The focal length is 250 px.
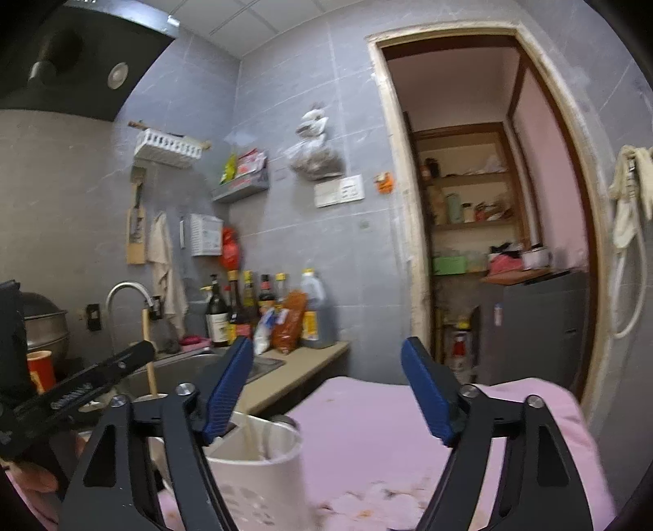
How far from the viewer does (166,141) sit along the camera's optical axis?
0.643 m

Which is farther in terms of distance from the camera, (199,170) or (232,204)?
(232,204)

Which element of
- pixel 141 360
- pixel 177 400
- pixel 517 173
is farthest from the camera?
pixel 517 173

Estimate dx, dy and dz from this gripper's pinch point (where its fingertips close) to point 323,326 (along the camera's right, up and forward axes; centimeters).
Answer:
(-0.4, -13.1, 64.5)

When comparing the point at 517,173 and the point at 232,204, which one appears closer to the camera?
the point at 232,204

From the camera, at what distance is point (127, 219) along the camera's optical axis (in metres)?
0.634

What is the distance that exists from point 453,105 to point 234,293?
7.160 feet

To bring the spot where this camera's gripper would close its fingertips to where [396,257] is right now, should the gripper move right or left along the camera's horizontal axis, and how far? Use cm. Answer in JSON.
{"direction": "right", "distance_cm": 22.0}

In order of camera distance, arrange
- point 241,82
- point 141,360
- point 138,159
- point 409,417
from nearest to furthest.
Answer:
point 141,360 → point 409,417 → point 138,159 → point 241,82

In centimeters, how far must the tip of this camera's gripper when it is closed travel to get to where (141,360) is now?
15.1

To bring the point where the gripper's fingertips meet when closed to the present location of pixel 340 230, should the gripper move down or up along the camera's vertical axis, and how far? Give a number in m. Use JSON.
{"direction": "up", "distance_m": 0.177}

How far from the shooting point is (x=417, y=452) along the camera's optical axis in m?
0.245

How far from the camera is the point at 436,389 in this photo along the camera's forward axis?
77 millimetres

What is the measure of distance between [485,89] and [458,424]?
7.668 ft

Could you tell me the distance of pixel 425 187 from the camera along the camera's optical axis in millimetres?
1844

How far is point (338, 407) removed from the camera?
39.2 centimetres

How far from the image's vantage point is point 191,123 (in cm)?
84.4

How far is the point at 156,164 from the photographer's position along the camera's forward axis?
721mm

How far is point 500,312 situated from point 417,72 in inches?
66.28

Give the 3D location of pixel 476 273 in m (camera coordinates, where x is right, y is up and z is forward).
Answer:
(1.171, -0.001, 1.677)

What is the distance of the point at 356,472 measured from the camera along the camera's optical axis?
230mm

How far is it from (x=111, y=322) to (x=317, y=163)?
780 mm

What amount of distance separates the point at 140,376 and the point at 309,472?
580 mm

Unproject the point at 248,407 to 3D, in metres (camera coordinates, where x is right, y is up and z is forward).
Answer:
(-0.142, -0.252, 0.410)

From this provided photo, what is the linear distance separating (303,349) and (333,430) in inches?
17.40

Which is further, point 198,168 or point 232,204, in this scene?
point 232,204

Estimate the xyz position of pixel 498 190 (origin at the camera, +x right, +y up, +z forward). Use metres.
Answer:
(1.422, 0.667, 1.606)
